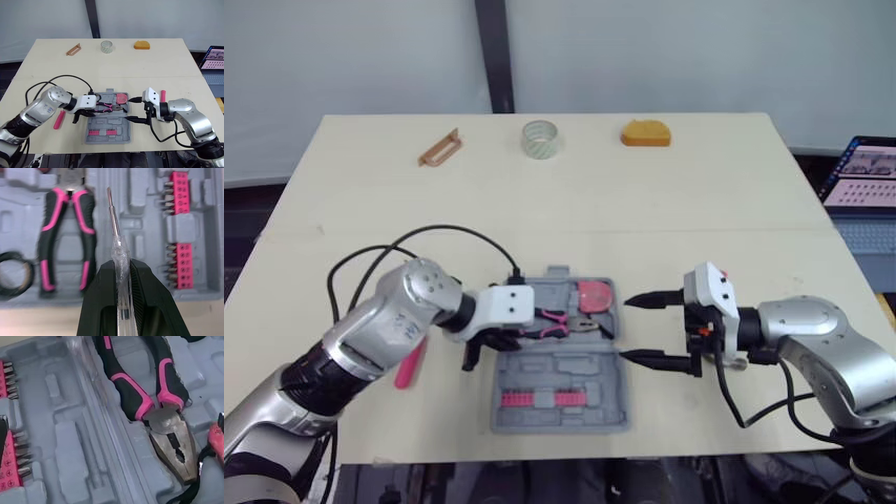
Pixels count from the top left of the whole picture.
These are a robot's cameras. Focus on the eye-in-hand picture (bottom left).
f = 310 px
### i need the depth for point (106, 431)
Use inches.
Approx. 8.7 inches.

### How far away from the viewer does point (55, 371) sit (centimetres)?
Approx. 27.3 centimetres.

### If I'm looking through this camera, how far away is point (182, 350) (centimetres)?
Approx. 25.7 centimetres.

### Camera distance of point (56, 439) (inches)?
Approx. 8.9 inches.

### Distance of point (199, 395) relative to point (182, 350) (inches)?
Approx. 1.6 inches.

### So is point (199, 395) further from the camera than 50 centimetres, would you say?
No.

